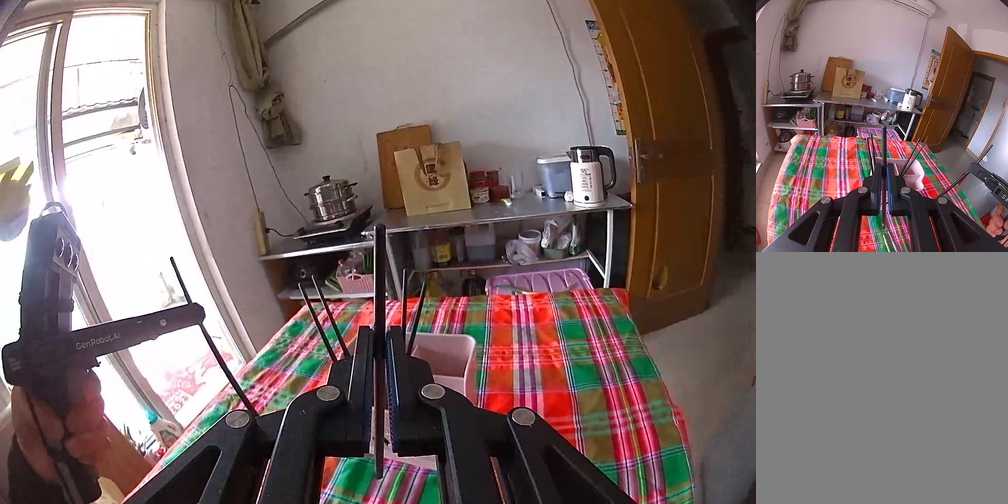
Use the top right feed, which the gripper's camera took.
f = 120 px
Which one's nearer, the plaid tablecloth @ (x=824, y=170) or the wooden door @ (x=948, y=92)?
(1) the plaid tablecloth
(2) the wooden door
-> (1)
Which one's nearer, the black chopstick @ (x=884, y=143) or the pink divided utensil basket @ (x=914, y=174)?
(1) the black chopstick
(2) the pink divided utensil basket
-> (1)
Which one's nearer, the spot at pixel (x=861, y=68) or the spot at pixel (x=844, y=208)?
(1) the spot at pixel (x=861, y=68)
(2) the spot at pixel (x=844, y=208)
-> (2)
Which one's nearer, the spot at pixel (x=926, y=141) or the spot at pixel (x=985, y=104)?
(1) the spot at pixel (x=926, y=141)
(2) the spot at pixel (x=985, y=104)
-> (1)
Which one's nearer, the spot at pixel (x=799, y=111) or the spot at pixel (x=881, y=58)?
(1) the spot at pixel (x=881, y=58)
(2) the spot at pixel (x=799, y=111)
-> (2)
Could you estimate how far the spot at pixel (x=972, y=130) is from the camera?
(1) 3.12 m
(2) 5.55 m
-> (1)
distance from the plaid tablecloth @ (x=824, y=170) to the black chopstick @ (x=884, y=143)?
(1) 0.18 m
(2) 0.37 m
-> (2)
